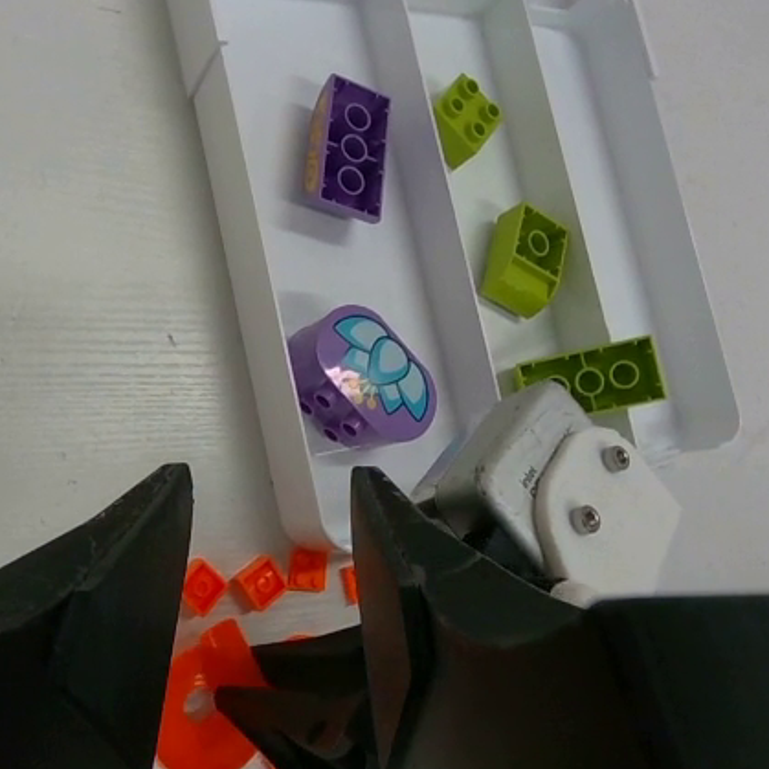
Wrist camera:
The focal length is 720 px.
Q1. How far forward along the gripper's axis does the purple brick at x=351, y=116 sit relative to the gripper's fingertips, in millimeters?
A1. Approx. 228 mm.

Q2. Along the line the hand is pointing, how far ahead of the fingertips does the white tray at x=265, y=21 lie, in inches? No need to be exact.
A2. Approx. 11 in.

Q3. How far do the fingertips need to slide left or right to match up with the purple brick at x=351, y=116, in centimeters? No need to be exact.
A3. Right by 3 cm.

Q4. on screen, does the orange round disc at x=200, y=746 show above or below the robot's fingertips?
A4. Below.

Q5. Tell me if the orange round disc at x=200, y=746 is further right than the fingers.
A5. Nope.

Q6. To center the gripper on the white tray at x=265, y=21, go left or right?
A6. Left.

